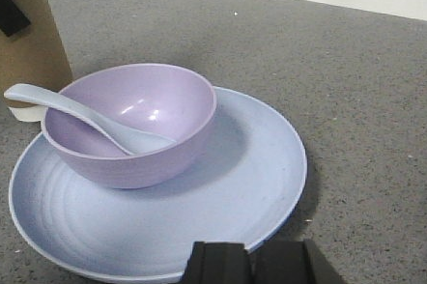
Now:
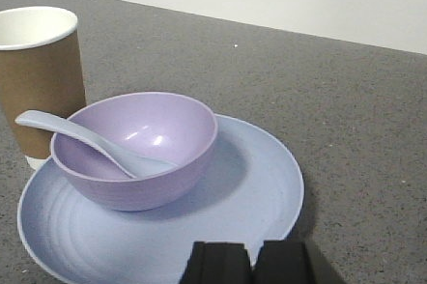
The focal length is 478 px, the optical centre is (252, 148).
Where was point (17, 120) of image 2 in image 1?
[6, 94]
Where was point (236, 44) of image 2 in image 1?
[236, 12]
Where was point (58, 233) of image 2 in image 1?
[52, 212]
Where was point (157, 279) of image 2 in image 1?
[155, 260]
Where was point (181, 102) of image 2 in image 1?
[178, 74]
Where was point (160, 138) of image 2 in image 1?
[157, 112]
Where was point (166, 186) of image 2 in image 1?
[163, 164]
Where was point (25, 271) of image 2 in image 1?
[18, 251]
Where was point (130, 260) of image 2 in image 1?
[127, 240]
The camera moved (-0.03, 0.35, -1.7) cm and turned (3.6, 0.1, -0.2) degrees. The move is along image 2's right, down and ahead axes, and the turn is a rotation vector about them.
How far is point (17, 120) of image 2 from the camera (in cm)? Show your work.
In image 1: (6, 94)
Lens distortion: small
With the camera's turn undone = (6, 94) rotated by (-3.6, -0.1, 0.2) degrees = (6, 123)
Shift in x = 6 − 17 = -11 px
Pixels from centre = 6 − 252 = -246 px
Depth = (focal length × move right − pixels from centre × move ahead) ÷ shift = (478 × (-0.03) − (-246) × (-1.7)) ÷ (-11) = (-14.34 − 418.2) ÷ (-11) = -432.54 ÷ (-11) = 39.3 cm
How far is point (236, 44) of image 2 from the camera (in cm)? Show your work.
In image 1: (236, 12)
Lens distortion: small
With the camera's turn undone = (236, 12) rotated by (-3.6, -0.1, 0.2) degrees = (236, 44)
Shift in x = 236 − 236 = 0 px, too small to triangulate
Depth by eye ≈ 68.7 cm
